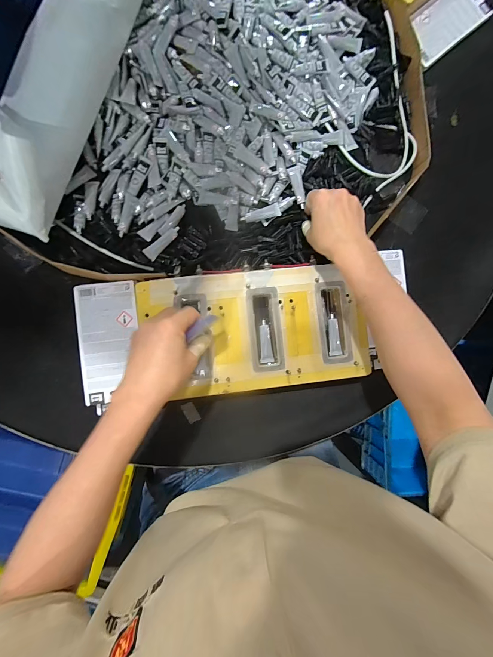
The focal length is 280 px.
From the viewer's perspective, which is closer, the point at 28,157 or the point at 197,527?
the point at 197,527

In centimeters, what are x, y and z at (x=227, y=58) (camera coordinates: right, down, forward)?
(-2.7, -37.9, 38.9)

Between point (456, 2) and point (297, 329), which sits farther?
point (456, 2)

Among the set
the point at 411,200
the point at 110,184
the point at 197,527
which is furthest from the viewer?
the point at 411,200

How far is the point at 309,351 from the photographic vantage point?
385 mm

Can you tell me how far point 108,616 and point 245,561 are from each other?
108mm

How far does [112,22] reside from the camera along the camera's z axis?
0.342 metres

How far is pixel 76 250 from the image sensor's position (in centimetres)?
38.8

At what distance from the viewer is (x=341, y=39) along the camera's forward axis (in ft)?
1.360

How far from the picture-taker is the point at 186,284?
1.221ft

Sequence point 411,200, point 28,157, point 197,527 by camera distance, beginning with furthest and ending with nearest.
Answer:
point 411,200
point 28,157
point 197,527

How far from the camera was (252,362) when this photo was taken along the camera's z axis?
0.379m

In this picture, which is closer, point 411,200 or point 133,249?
point 133,249

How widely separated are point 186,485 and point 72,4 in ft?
2.122

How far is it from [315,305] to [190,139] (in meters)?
0.294

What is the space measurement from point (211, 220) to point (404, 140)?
1.097ft

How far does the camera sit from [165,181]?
38.5cm

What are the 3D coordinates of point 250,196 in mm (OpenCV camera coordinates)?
(5, -192, 402)

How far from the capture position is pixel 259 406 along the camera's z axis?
0.432 metres

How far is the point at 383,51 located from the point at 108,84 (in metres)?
0.416

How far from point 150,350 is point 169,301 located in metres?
0.115

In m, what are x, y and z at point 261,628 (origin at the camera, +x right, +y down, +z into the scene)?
(0.009, 0.176, 0.163)

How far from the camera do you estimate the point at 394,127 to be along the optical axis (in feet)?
1.441
